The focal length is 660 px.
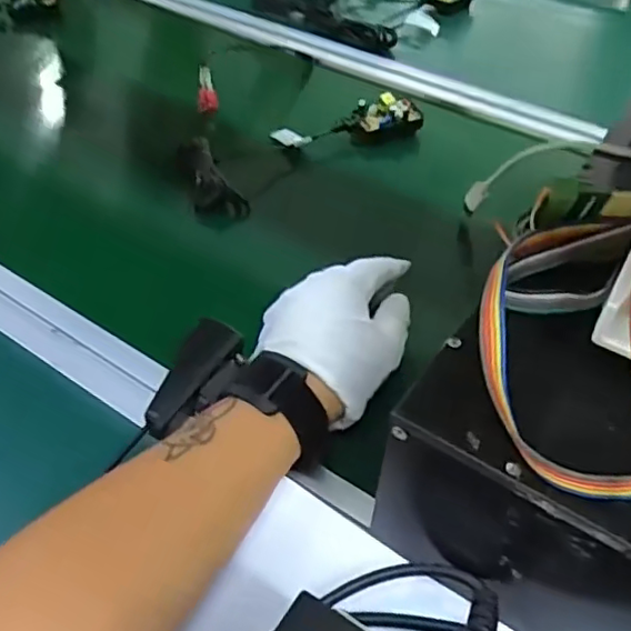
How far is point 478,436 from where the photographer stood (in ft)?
0.838

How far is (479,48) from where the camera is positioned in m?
0.793

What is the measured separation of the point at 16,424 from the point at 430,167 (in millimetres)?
453

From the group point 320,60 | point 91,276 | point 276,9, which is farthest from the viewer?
point 91,276

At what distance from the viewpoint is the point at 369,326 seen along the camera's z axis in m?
0.369

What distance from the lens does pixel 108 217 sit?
51.04 inches

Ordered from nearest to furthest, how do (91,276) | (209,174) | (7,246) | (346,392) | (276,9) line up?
(346,392) < (209,174) < (276,9) < (7,246) < (91,276)

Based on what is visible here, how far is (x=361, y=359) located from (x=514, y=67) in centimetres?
58.4

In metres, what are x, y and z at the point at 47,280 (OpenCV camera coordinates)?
(-0.493, -0.064, 1.212)

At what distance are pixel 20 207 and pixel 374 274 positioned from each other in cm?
91.6

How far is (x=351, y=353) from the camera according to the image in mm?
352

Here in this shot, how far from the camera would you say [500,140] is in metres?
0.615

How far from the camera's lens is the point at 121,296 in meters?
1.397

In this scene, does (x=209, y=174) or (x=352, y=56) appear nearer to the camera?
(x=209, y=174)

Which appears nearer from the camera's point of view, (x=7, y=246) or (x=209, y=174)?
(x=209, y=174)

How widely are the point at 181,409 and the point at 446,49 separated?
0.612 metres

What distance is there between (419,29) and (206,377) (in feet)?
1.910

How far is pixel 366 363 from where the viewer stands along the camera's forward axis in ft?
1.162

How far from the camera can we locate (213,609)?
1.013ft

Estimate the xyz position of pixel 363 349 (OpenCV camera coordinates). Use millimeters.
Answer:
(26, 18, 358)

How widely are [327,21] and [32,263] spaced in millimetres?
695

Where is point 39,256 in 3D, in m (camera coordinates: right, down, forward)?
(-0.486, -0.105, 1.162)

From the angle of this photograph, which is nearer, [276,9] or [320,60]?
[320,60]
